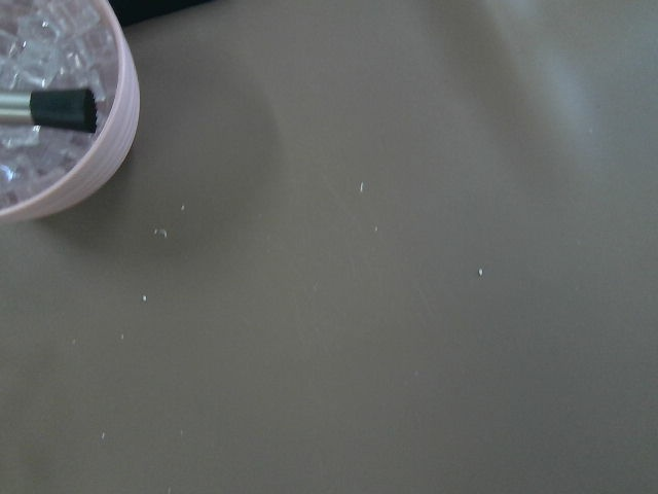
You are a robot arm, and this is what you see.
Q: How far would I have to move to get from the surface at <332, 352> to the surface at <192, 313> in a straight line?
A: 11.3 cm
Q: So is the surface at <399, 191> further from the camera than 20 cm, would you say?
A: Yes
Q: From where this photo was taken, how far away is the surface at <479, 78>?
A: 39.6 cm
